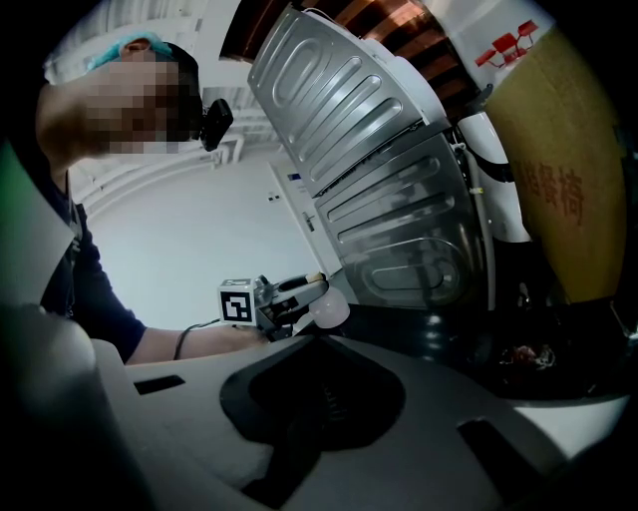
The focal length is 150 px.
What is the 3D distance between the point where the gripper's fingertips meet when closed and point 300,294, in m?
0.145

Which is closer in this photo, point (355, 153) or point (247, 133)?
point (355, 153)

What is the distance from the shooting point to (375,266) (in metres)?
0.529

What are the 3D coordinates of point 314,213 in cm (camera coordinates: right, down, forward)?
(-7.1, -70.4, 235.7)

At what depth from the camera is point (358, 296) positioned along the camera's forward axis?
2.208ft

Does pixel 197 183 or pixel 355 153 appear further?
pixel 197 183

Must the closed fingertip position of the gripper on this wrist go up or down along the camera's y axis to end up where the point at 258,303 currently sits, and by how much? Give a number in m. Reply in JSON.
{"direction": "down", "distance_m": 0.024}

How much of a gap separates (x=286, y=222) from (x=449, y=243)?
1983mm

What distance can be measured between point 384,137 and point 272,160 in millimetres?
2297

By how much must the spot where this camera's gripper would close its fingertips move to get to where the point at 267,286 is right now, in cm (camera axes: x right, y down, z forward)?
(-9.0, 0.4, 16.9)

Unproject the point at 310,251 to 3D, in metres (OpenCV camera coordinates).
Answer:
(-0.126, -0.089, 2.232)

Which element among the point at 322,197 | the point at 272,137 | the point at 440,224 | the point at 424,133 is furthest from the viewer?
the point at 272,137

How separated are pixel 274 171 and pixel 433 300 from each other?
2.426 meters

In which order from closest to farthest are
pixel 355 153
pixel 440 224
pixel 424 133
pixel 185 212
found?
pixel 424 133 → pixel 440 224 → pixel 355 153 → pixel 185 212

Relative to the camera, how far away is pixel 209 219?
59.74 inches

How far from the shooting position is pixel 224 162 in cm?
160.7

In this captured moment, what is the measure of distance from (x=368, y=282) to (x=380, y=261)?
0.401ft

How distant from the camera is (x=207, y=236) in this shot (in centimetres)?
149.1

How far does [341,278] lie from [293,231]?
1.020 meters

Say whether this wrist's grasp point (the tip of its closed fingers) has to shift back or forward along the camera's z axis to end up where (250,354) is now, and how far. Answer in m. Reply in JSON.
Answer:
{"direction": "back", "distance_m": 0.030}

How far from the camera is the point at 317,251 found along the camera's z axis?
7.551 feet

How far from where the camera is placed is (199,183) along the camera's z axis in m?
1.468

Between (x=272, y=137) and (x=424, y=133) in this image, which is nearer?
(x=424, y=133)

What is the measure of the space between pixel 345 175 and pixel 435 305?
1.706ft

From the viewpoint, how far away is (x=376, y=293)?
22.90 inches

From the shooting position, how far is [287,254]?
6.635 feet

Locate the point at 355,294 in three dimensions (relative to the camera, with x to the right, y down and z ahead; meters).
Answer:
(0.171, 0.178, 0.685)
